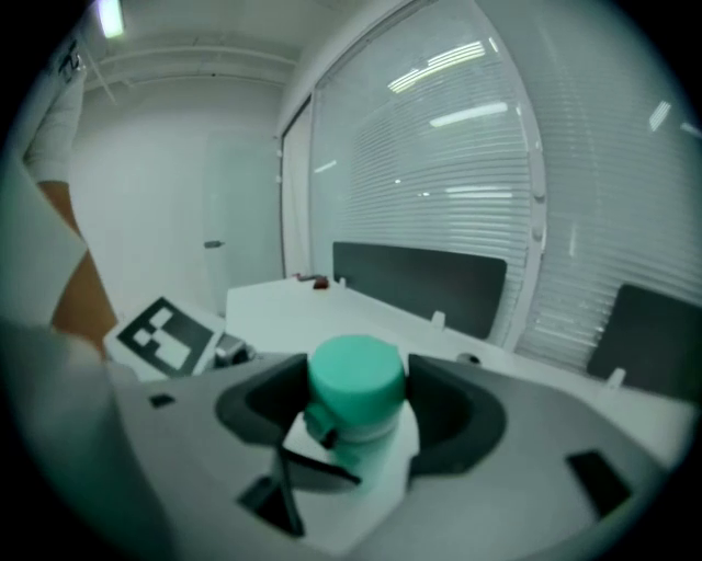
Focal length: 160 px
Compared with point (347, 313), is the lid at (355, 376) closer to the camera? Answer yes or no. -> Yes.
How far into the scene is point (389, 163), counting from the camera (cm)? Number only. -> 59.3
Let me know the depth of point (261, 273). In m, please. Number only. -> 1.900
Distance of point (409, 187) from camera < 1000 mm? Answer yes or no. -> Yes.
